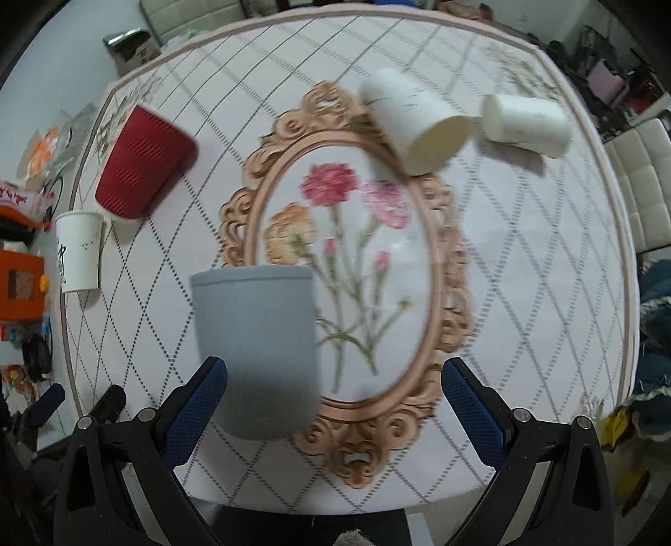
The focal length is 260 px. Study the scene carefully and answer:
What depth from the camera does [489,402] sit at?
0.236 ft

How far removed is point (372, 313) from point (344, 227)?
7.4cm

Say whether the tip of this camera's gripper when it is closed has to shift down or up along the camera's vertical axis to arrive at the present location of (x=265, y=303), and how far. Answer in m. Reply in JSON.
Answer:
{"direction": "up", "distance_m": 0.028}

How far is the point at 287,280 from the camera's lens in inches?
5.42

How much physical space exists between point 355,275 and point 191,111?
0.283 m

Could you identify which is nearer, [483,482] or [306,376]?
[306,376]

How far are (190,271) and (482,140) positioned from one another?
0.324m

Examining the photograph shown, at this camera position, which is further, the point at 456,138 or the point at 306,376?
the point at 456,138

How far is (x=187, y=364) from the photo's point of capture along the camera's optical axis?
0.685 ft

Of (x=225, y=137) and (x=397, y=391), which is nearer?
(x=397, y=391)

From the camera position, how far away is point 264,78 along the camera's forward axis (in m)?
0.227

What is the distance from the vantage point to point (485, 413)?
68 mm

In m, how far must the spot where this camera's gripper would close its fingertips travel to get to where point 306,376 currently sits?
0.028

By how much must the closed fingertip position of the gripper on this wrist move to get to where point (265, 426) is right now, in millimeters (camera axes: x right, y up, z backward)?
(-40, -45, 0)

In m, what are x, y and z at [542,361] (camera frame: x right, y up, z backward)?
(0.214, -0.078, -0.192)

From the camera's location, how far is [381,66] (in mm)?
221

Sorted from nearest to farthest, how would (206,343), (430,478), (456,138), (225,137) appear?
(206,343) → (456,138) → (430,478) → (225,137)

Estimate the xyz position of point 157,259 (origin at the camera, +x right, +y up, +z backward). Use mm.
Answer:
(-178, 27, -218)

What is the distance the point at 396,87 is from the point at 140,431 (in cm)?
25.3

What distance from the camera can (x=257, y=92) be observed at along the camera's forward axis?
226mm

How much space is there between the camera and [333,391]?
0.659 ft

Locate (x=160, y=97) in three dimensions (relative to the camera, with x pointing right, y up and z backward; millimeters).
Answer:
(-253, 276, -237)

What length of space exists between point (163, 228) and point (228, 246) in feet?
0.282

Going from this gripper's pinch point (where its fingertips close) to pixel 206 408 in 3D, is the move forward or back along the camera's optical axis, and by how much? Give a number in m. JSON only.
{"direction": "back", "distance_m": 0.041}

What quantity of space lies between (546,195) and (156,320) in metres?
0.436

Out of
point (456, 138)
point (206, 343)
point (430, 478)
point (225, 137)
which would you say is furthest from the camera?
point (225, 137)

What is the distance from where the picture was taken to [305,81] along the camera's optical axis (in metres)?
0.223
